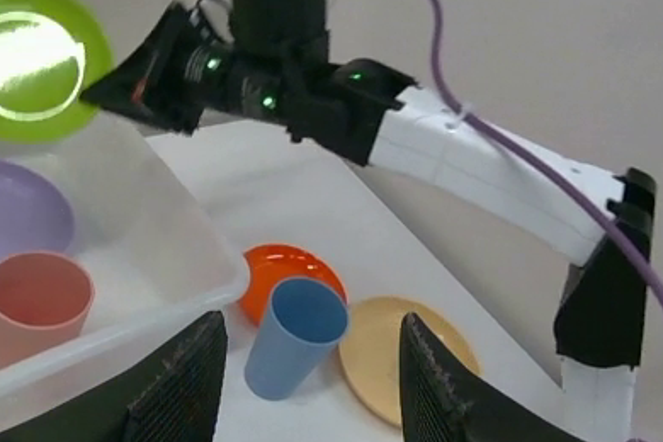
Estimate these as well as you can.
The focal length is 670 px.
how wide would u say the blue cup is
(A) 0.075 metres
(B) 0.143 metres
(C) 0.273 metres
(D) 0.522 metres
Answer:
A
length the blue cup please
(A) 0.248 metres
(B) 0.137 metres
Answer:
B
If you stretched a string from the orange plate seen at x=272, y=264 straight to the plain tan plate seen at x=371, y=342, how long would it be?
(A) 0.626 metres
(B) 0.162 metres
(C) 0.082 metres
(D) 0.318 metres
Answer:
B
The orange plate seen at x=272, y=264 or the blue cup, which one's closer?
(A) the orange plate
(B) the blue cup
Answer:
B
